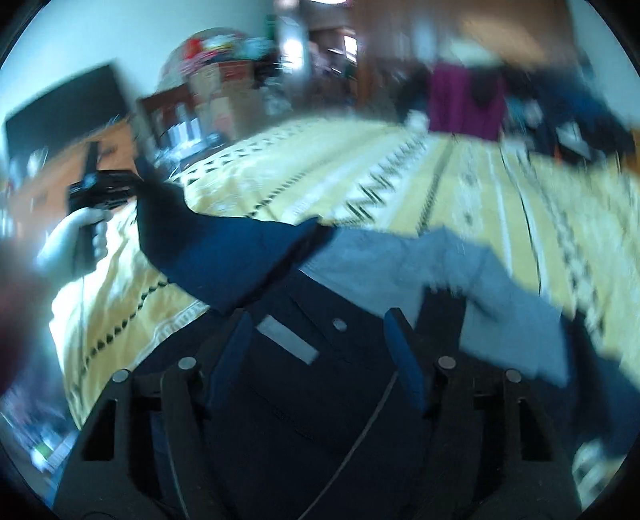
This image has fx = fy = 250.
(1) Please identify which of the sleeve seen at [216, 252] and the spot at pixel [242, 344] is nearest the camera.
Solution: the spot at pixel [242, 344]
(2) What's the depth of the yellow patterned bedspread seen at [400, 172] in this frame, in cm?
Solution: about 58.2 centimeters
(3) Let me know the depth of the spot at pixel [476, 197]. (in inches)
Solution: about 18.7 inches
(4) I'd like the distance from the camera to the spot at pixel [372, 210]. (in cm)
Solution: about 45.3 centimeters
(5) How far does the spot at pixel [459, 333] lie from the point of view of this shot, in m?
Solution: about 0.246 meters
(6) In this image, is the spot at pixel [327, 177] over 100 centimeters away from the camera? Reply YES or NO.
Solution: NO
